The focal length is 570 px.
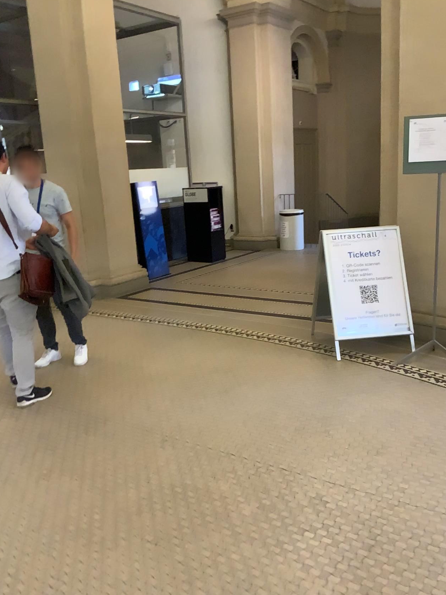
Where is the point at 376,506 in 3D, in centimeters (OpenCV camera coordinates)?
(69, 94, 255)

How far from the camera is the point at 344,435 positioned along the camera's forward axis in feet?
10.6

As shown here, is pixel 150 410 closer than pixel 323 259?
Yes

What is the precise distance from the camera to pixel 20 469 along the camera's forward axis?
122 inches

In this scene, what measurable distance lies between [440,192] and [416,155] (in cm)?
63

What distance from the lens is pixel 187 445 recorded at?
3.24m

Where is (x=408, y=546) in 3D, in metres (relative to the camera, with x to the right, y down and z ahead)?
(0.75, 1.01, 2.29)

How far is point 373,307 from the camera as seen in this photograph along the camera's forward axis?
15.1 feet

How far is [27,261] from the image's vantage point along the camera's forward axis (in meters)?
3.70

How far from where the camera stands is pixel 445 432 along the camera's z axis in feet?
10.5

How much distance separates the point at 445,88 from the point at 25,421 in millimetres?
3864

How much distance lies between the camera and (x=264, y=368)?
4390mm

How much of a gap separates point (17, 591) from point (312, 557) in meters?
1.15

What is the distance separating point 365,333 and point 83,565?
288 cm

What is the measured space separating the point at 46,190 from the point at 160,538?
253cm

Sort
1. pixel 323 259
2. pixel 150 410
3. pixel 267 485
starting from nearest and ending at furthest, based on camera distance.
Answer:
pixel 267 485
pixel 150 410
pixel 323 259

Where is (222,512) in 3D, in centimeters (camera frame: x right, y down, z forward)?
(0, 98, 259)

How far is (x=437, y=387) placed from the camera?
3842mm

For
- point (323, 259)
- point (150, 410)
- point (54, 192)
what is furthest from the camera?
point (323, 259)

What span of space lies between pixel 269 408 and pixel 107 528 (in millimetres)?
1429

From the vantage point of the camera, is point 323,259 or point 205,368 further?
point 323,259

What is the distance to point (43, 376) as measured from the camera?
4.43 meters
